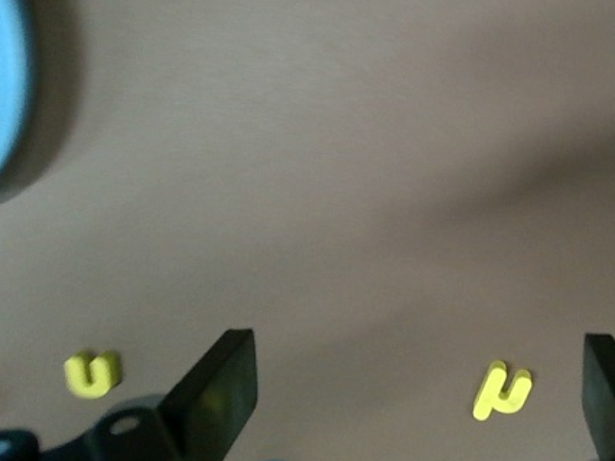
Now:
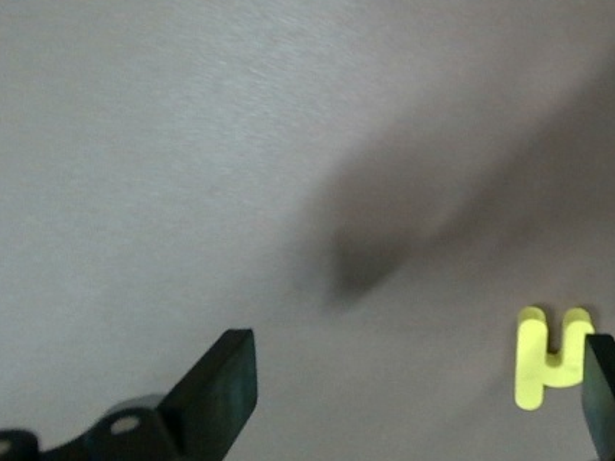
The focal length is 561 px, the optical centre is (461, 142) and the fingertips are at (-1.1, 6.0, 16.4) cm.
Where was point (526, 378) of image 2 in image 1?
[484, 401]
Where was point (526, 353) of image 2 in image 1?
[488, 385]
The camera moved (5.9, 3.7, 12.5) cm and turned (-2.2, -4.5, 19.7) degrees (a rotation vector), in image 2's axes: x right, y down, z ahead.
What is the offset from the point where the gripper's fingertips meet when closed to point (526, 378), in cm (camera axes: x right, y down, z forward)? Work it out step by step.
Same point in image 1: (484, 401)
Lens distortion: small
With the camera's turn undone = (484, 401) rotated by (2.2, 4.5, -19.7) degrees = (609, 349)
Shift in x = 609 - 526 = 83 px
Pixels from centre = 609 - 461 = 148 px
Depth = (focal length * move right - pixels from centre * move ahead) / shift = (561 * 5.9 - 148 * 12.5) / 83 = (3309.9 - 1850) / 83 = 1459.9 / 83 = 17.6 cm
Right of the camera = (x - centre x) * depth / focal length = (526 - 461) * 17.6 / 561 = 2.0 cm
Down from the camera = (y - centre y) * depth / focal length = (378 - 142) * 17.6 / 561 = 7.4 cm
Offset = (right, down, depth) - fingertips = (2.0, 7.4, 17.6) - (-1.1, 6.0, 16.4) = (3.1, 1.4, 1.2) cm
If I closed now, would that point be between the fingertips? maybe
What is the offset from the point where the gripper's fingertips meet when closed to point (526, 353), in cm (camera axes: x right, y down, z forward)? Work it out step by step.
Same point in image 1: (488, 385)
Lens distortion: small
With the camera's turn undone = (488, 385) rotated by (2.2, 4.5, -19.7) degrees = (608, 332)
Shift in x = 608 - 526 = 82 px
Pixels from centre = 608 - 461 = 147 px
Depth = (focal length * move right - pixels from centre * move ahead) / shift = (561 * 5.9 - 147 * 12.5) / 82 = (3309.9 - 1837.5) / 82 = 1472.4 / 82 = 18.0 cm
Right of the camera = (x - centre x) * depth / focal length = (526 - 461) * 18.0 / 561 = 2.1 cm
Down from the camera = (y - centre y) * depth / focal length = (353 - 142) * 18.0 / 561 = 6.8 cm
Offset = (right, down, depth) - fingertips = (2.1, 6.8, 18.0) - (-1.1, 6.0, 16.4) = (3.2, 0.8, 1.6) cm
If I closed now, would that point be between the fingertips? maybe
